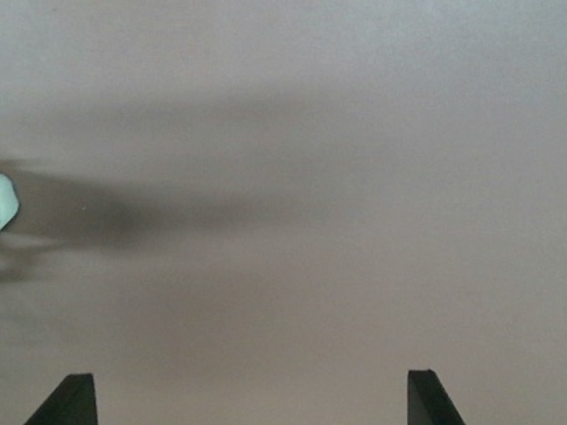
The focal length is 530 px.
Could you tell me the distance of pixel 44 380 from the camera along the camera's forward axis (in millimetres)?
639

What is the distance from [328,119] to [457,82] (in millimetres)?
125

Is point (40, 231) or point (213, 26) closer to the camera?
point (213, 26)

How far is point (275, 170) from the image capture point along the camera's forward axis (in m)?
0.531

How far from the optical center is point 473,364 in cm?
57.9

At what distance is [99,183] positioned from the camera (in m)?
0.554

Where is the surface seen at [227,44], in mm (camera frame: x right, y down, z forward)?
(-53, -160, 497)

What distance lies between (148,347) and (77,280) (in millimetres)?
110

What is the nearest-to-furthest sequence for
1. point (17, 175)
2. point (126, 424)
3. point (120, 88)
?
point (120, 88) → point (17, 175) → point (126, 424)

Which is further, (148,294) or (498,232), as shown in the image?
(148,294)

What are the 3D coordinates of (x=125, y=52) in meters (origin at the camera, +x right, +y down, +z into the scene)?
(-0.155, -0.156, 0.508)

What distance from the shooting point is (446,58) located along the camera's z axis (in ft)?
1.582

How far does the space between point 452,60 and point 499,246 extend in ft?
0.634

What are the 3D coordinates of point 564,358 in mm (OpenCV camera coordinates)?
(301, 156, 567)

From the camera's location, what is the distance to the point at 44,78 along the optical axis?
0.524m

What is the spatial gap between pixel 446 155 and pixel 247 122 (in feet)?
0.643

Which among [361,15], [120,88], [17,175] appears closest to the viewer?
[361,15]

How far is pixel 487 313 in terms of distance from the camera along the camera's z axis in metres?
0.559

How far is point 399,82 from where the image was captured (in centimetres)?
49.3

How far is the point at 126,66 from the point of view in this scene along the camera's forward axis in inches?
20.18

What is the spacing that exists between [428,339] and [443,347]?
0.019 meters

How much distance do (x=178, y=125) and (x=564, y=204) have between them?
39.0 cm

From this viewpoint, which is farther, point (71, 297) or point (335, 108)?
point (71, 297)
